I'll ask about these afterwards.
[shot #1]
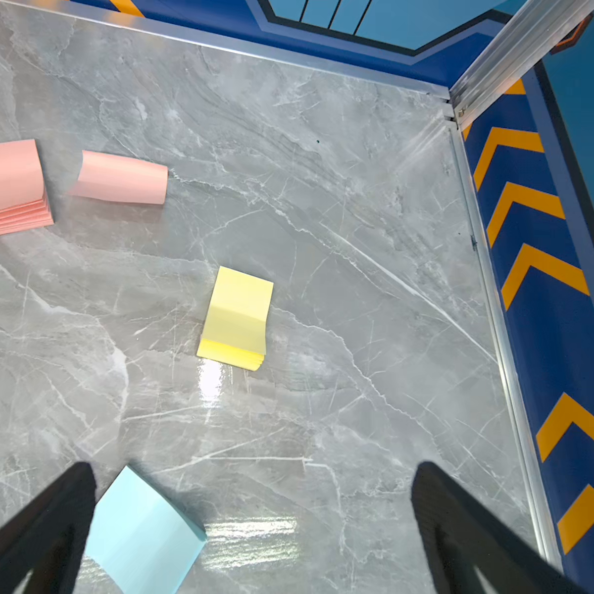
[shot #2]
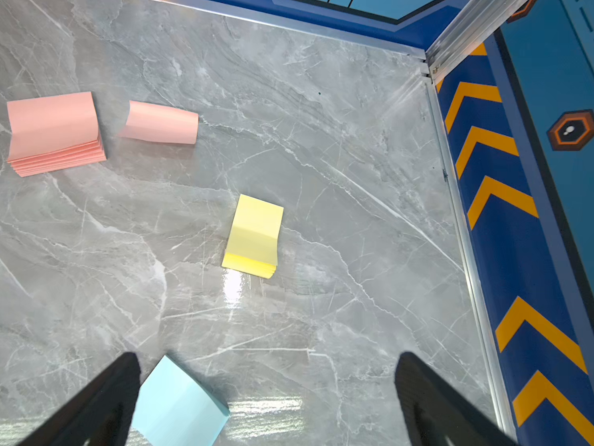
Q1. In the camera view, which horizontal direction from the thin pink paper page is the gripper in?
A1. right

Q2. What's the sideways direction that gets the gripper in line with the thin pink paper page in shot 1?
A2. left

